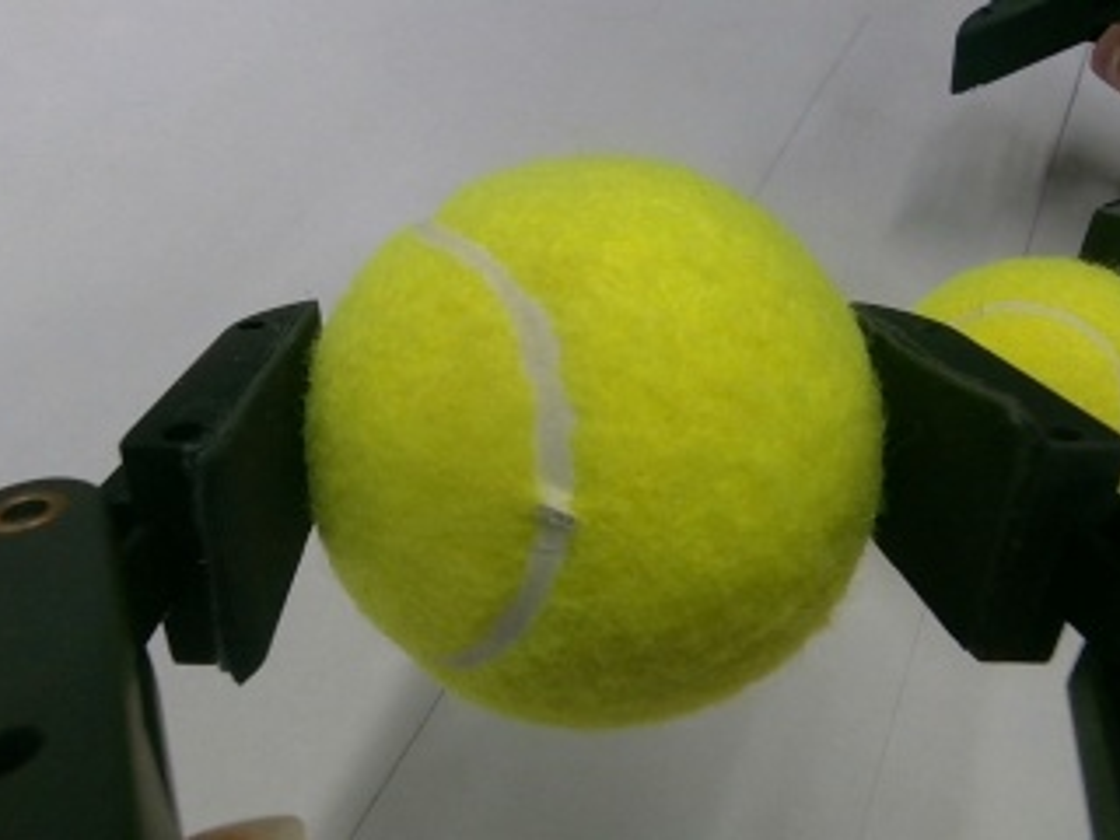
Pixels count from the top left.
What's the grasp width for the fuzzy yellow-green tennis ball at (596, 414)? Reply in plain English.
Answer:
To fit around the fuzzy yellow-green tennis ball at (596, 414), the fingers should spread 6.6 centimetres.
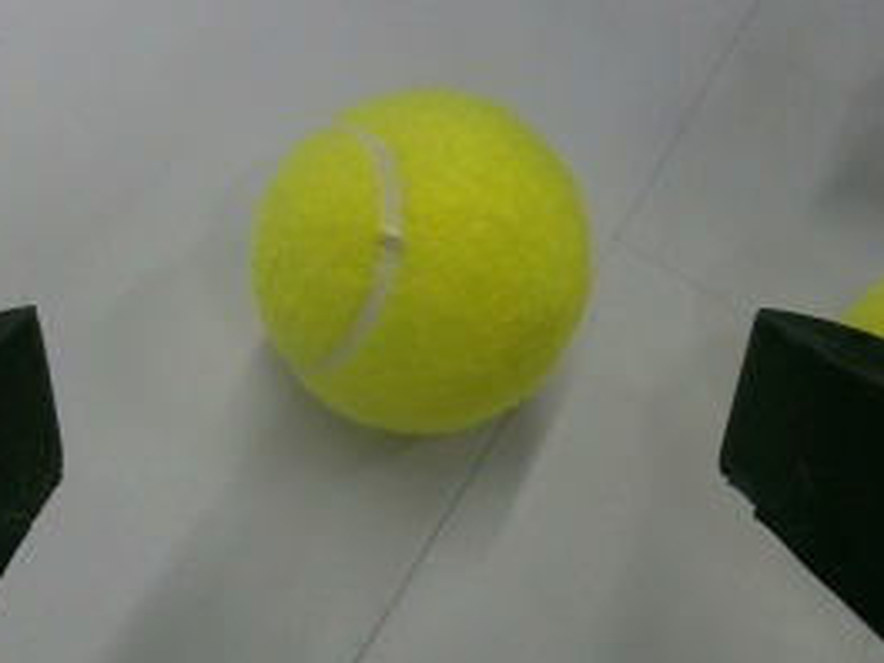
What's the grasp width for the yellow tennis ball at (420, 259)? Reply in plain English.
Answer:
To fit around the yellow tennis ball at (420, 259), the fingers should spread 5.9 centimetres.
